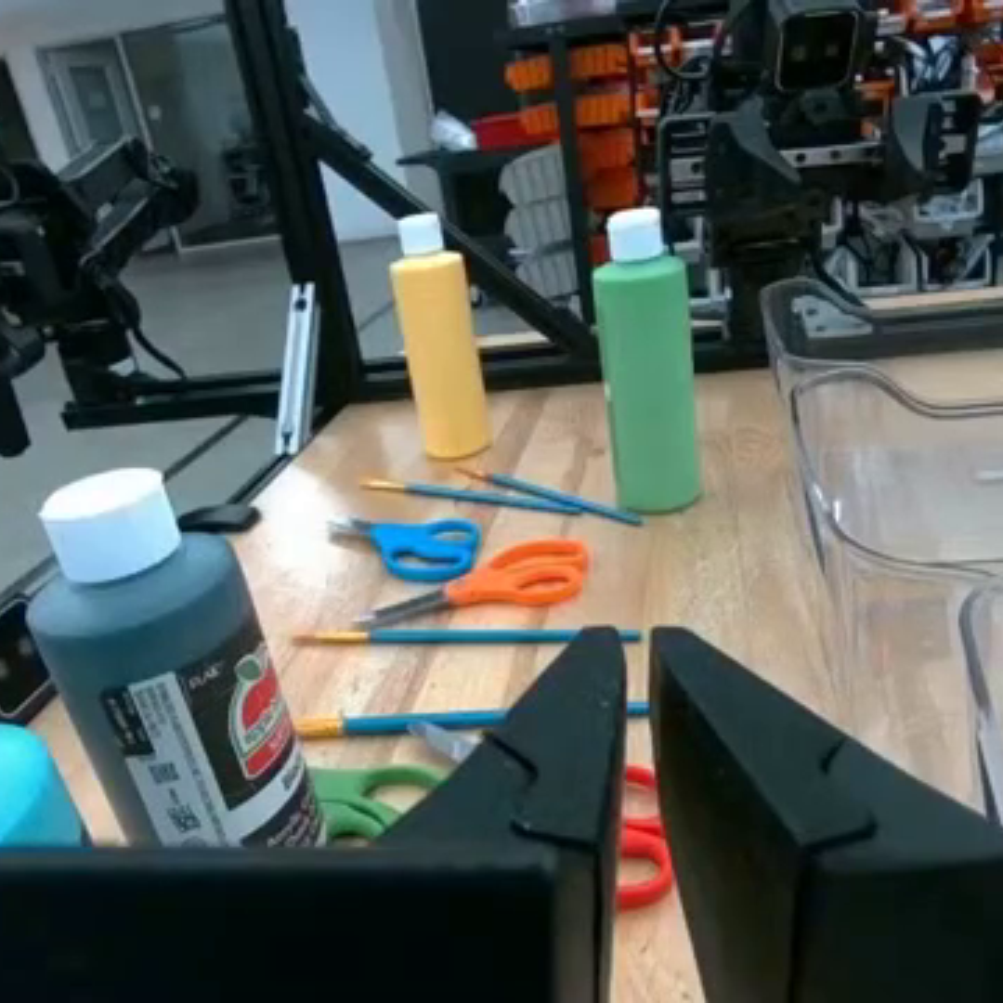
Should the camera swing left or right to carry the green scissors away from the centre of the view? Right
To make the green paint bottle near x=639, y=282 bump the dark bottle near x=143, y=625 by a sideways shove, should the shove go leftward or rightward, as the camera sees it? Leftward
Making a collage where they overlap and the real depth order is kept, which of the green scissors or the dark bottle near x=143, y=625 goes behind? The green scissors
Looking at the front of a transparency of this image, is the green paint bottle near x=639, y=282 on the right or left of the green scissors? Right
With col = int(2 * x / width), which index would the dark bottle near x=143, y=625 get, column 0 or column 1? Column 0
